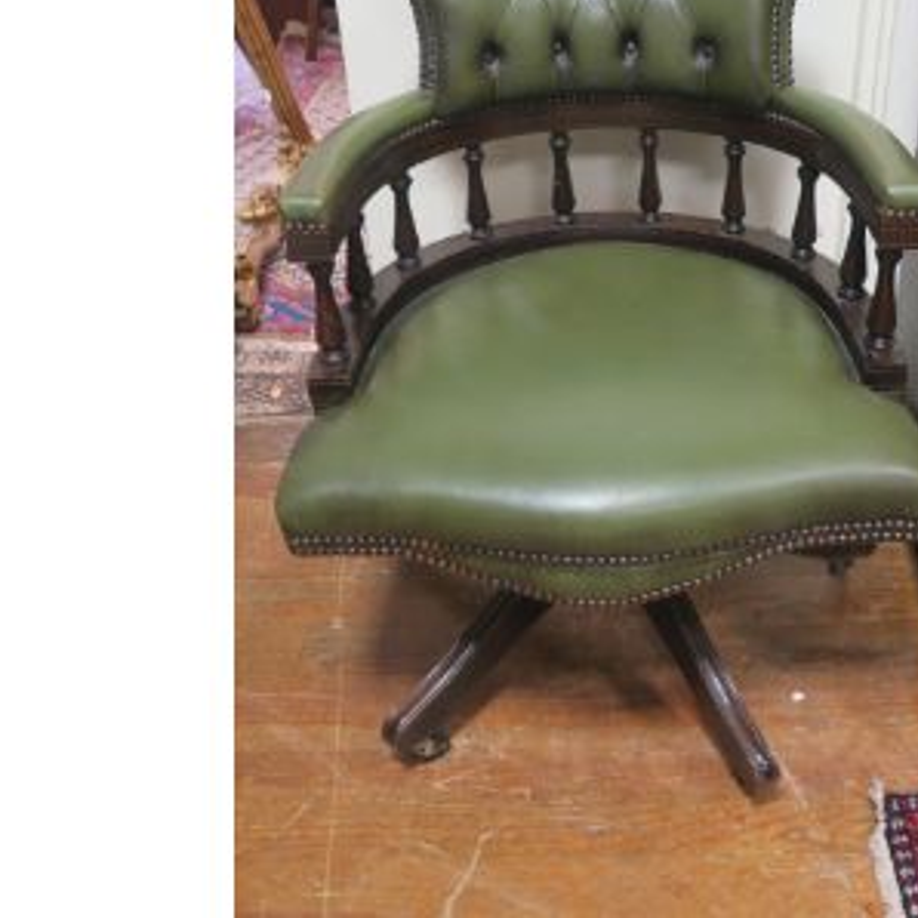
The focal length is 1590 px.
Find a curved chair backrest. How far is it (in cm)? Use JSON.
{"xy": [602, 66], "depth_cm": 153.3}
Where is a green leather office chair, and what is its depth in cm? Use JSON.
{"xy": [605, 312], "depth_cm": 144.9}
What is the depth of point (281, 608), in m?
1.70
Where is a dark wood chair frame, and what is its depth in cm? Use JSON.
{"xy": [602, 226], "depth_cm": 162.0}
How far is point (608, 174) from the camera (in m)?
1.74
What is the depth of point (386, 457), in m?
1.28
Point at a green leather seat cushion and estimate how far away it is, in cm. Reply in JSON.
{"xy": [605, 423], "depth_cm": 129.8}
